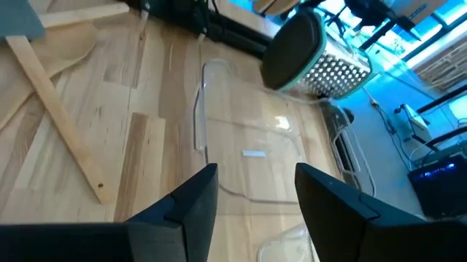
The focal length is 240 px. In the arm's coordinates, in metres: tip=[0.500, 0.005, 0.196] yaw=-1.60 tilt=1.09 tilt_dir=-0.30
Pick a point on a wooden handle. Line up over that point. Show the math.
Wooden handle: pixel (18, 43)
Spot straight below the gripper: (159, 251)
Error right in the image ≈ -0.207 m
Error up in the image ≈ 0.186 m
Image right, in the arm's axes = (cos(yaw), sin(yaw)) = (cos(-1.60), sin(-1.60)) = (-0.029, -1.000)
Image up, in the arm's axes = (-sin(yaw), cos(yaw)) = (1.000, -0.029)
Move = error right × image right + error up × image up = -0.207 × (-0.029, -1.000) + 0.186 × (1.000, -0.029) = (0.192, 0.202) m
Target = tip + move = (0.500, 0.005) + (0.192, 0.202) = (0.692, 0.207) m
Distance to move = √(0.192² + 0.202²) = 0.279 m
Lined up before moving (within 0.02 m)? 0.279 ≥ 0.02, so no
